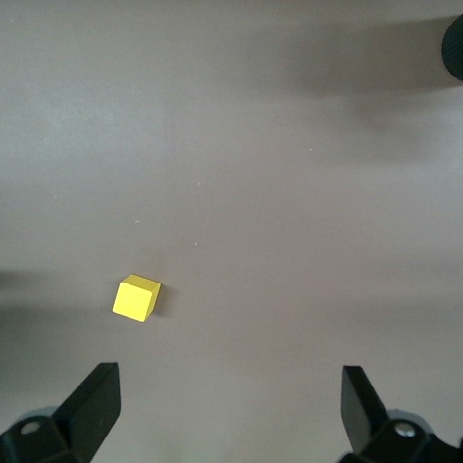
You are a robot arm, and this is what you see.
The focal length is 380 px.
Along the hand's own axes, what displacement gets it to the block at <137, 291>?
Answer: 16.3 cm left, then 6.5 cm down, then 38.6 cm forward
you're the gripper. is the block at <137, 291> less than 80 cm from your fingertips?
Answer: Yes
